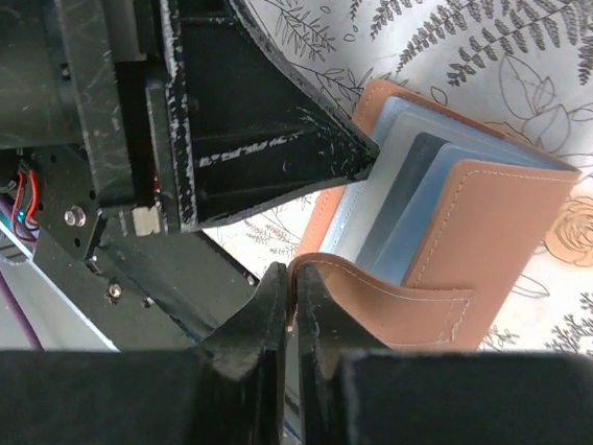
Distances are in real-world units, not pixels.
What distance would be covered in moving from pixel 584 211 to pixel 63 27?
17.9 centimetres

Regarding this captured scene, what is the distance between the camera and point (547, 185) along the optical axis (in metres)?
0.150

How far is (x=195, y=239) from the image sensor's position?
0.260 metres

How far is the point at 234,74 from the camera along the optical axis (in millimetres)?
134

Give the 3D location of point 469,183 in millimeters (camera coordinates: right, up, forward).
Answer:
(51, 12, 133)

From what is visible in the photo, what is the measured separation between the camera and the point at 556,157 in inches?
6.61

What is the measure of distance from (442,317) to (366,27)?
0.121m

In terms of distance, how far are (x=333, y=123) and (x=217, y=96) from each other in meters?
0.043

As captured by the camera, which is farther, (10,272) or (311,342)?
(10,272)

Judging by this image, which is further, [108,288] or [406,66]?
[108,288]

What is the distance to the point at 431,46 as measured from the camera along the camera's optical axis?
0.179 meters

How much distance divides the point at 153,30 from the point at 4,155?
0.230 meters

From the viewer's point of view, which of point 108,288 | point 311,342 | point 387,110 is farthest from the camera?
point 108,288

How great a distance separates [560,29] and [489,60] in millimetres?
25

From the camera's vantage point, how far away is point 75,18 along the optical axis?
101mm

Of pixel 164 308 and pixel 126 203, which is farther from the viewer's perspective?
pixel 164 308

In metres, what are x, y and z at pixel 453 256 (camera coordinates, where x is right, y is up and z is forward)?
(0.050, -0.011, 0.144)

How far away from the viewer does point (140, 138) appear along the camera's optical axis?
0.125 meters

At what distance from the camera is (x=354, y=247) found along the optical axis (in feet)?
0.579

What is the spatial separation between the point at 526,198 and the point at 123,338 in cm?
26.7

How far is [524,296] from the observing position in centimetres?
18.6

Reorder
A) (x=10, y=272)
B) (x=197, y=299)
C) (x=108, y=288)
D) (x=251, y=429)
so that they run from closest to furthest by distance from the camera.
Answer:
(x=251, y=429)
(x=197, y=299)
(x=108, y=288)
(x=10, y=272)

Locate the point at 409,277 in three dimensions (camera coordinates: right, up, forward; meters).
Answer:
(0.035, -0.017, 0.141)
